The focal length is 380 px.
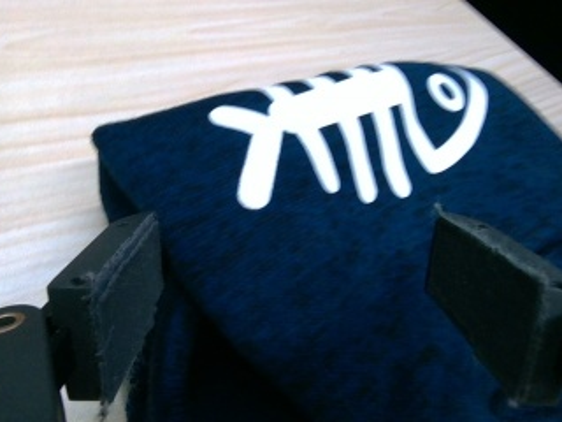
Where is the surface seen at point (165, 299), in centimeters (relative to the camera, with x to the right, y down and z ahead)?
(-3.2, 2.4, 10.3)

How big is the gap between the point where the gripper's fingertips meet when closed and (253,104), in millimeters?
48

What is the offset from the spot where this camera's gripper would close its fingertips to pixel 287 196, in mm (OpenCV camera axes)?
(-2, -12, 2)

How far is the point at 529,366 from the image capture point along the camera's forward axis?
0.066m

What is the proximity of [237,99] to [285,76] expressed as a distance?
0.116 m

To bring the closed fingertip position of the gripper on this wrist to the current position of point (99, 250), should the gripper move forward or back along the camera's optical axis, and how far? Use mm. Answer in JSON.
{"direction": "back", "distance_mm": 44}

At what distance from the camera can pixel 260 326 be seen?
0.328ft

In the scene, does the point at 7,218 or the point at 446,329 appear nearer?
the point at 446,329

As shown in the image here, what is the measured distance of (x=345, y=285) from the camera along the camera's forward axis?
112 millimetres

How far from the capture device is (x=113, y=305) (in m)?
0.067

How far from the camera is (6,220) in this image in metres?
0.136

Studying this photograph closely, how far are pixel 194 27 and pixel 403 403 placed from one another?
0.230 m

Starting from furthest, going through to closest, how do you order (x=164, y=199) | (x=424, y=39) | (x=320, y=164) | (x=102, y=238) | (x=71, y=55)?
(x=424, y=39), (x=71, y=55), (x=320, y=164), (x=164, y=199), (x=102, y=238)

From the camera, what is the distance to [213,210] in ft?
0.349

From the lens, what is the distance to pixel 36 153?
0.155 m

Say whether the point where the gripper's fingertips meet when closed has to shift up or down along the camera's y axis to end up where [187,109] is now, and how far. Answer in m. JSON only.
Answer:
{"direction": "up", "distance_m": 0.040}

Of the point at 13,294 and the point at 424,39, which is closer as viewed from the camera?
the point at 13,294

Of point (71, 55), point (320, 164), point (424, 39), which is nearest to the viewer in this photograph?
point (320, 164)

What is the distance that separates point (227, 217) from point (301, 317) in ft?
0.111

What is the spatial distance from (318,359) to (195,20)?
8.76 inches

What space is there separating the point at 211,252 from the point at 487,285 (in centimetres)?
6.5

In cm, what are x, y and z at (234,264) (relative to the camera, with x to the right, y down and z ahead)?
(-1.3, 1.5, 10.3)

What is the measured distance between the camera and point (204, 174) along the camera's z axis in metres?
0.110

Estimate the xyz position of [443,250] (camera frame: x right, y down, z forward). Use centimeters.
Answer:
(3.8, 0.9, 9.1)

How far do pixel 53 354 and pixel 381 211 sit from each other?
11.5 centimetres

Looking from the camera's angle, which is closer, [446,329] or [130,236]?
[130,236]

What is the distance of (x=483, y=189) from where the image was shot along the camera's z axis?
162 millimetres
